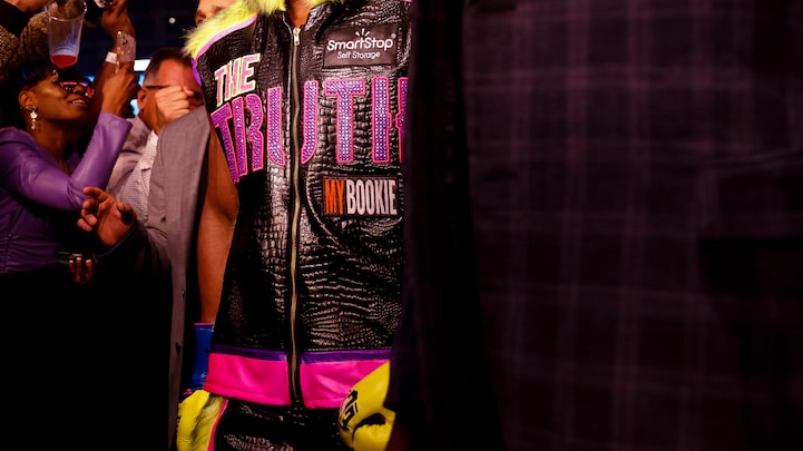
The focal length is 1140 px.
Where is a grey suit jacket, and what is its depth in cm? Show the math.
Pixel: (177, 234)
Opposite edges: (170, 447), (186, 113)
Apparent size = √((186 - 170)² + (447 - 113)²) = 334 px
True size ≈ 57.8 cm
Depth = focal length × true size / apparent size = 1140 × 57.8 / 334 = 197.3 cm
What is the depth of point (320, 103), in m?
1.697
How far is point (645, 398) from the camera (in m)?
0.813
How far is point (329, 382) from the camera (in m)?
1.600
